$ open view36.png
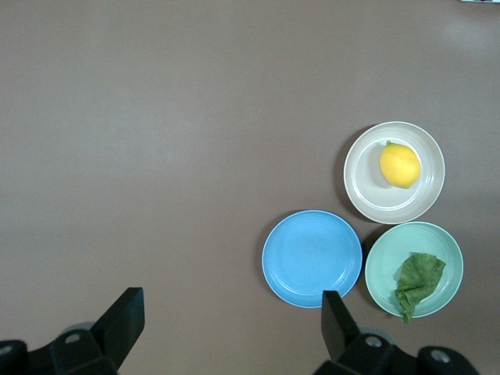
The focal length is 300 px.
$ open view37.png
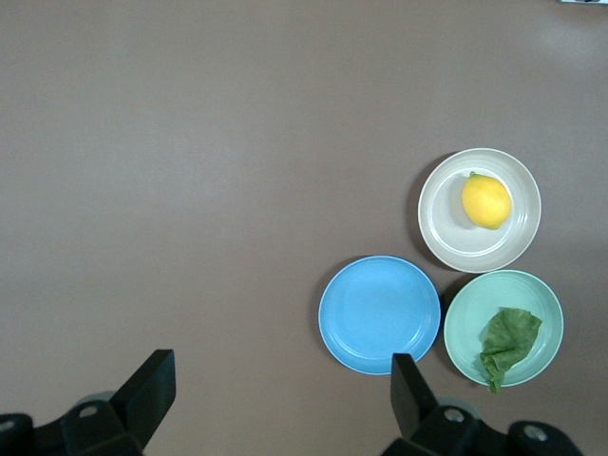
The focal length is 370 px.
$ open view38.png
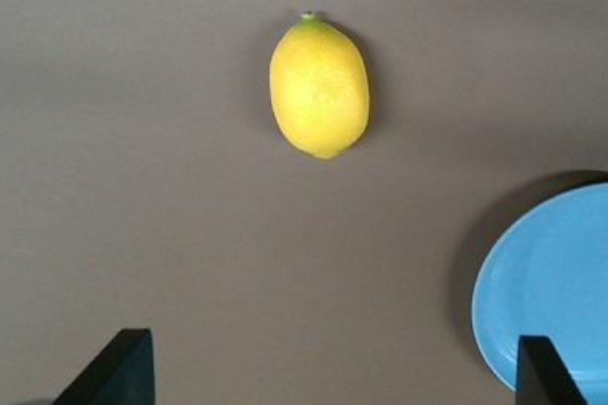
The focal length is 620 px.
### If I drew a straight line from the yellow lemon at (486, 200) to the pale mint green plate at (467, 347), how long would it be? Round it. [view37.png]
Estimated: 25 centimeters.

